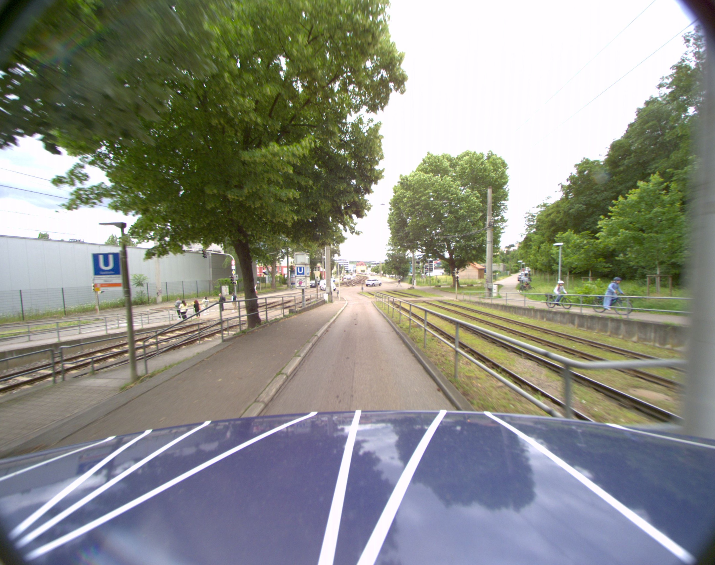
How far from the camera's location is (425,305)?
931 inches

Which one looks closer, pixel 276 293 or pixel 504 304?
pixel 504 304

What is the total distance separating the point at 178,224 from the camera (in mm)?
5678

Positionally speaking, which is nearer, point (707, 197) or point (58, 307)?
point (707, 197)

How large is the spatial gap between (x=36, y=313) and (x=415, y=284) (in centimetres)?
5259

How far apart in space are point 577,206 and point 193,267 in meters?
57.2

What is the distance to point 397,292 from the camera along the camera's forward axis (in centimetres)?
3976

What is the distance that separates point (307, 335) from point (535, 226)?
82.4 metres

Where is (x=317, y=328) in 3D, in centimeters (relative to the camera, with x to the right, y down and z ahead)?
(-150, 156, 908)

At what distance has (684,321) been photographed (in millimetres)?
9585

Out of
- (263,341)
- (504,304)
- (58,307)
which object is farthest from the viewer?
(58,307)

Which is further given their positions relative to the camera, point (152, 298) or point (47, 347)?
point (152, 298)

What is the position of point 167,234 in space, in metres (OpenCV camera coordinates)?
(-5.58, -1.47, 7.33)

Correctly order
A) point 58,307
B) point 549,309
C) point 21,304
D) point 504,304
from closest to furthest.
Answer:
point 549,309 < point 504,304 < point 21,304 < point 58,307

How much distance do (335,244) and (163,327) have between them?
14.6 metres

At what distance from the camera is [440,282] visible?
53.9 meters

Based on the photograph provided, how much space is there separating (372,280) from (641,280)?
39.5 m

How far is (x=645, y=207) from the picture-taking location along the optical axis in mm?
13398

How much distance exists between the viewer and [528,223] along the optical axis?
7201 cm

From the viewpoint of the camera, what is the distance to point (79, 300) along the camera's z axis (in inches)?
1011

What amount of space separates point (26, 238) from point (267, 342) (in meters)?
31.3

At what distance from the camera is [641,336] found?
8963 mm

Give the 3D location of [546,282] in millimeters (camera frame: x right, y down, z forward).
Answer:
(29689, -485, 39741)
